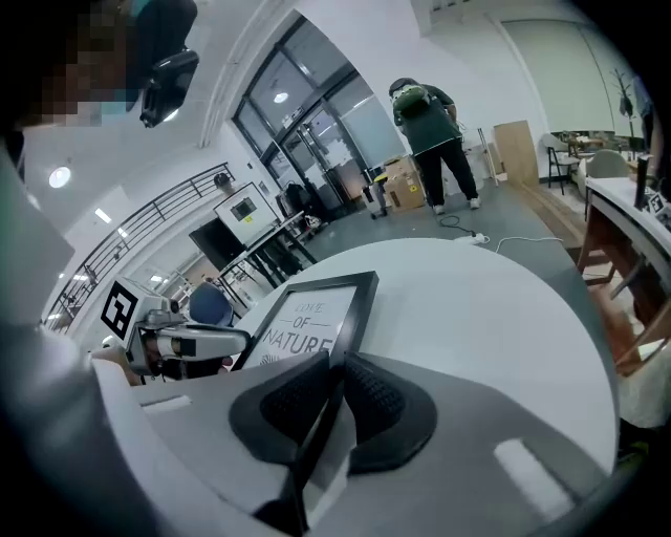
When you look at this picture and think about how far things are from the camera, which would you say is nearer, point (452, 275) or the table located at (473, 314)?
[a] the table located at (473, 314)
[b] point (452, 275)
a
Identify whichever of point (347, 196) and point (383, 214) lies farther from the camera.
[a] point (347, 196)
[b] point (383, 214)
a
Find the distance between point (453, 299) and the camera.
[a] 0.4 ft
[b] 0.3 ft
a
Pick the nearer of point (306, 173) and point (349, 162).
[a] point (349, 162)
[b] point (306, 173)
a
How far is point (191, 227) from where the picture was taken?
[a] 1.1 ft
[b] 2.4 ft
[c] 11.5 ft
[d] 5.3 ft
c
